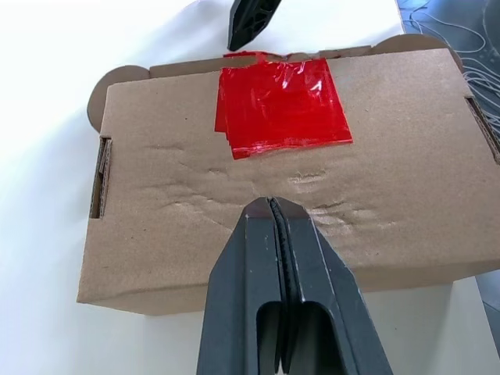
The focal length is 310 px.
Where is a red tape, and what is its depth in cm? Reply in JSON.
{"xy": [281, 105], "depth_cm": 12.8}
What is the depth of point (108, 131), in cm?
13.0
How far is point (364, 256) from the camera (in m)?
0.100
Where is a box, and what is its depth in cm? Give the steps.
Location: (196, 212)
Opposite edges: (104, 194), (491, 153)
Apparent size = √((491 - 104)² + (194 - 153)²) = 389 px
Actual size ≈ 14.7 cm
Depth = focal length · actual size / apparent size = 310 · 14.7 / 389 = 11.7 cm
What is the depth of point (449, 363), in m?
0.131
